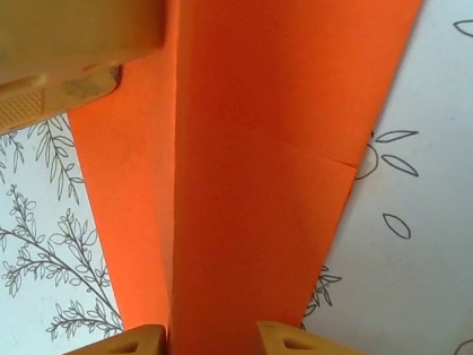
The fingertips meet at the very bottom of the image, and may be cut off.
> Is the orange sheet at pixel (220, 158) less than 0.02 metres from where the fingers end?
no
